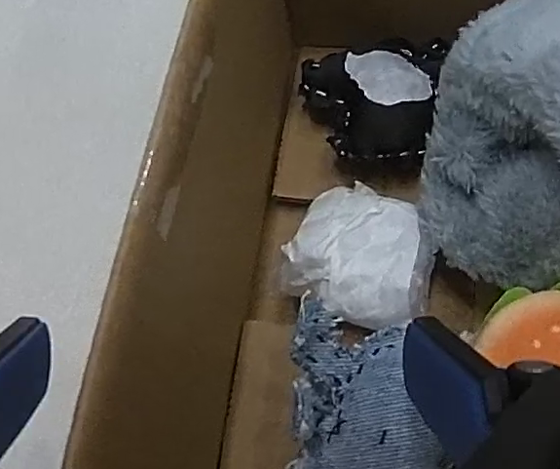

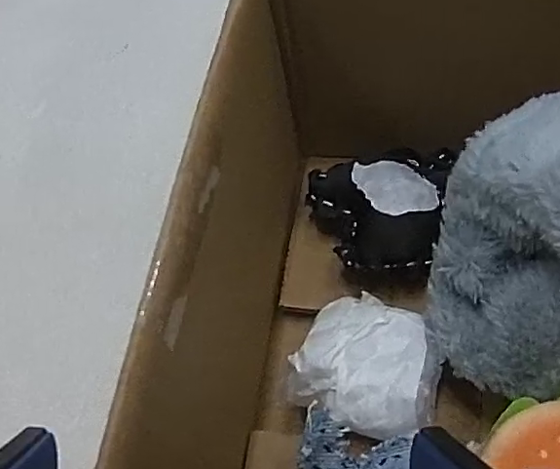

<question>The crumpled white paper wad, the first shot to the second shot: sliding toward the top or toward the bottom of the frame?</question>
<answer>Toward the bottom.</answer>
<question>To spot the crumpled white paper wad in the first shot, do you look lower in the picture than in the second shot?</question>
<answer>No.</answer>
